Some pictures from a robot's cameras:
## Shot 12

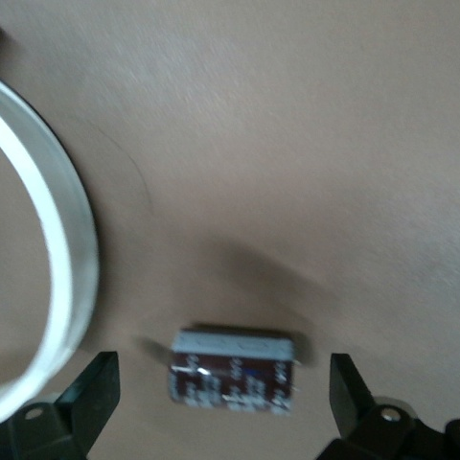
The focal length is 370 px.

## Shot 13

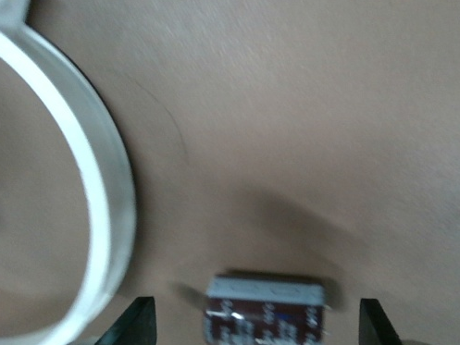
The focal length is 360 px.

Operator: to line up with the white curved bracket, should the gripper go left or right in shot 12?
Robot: left
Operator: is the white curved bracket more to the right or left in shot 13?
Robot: left
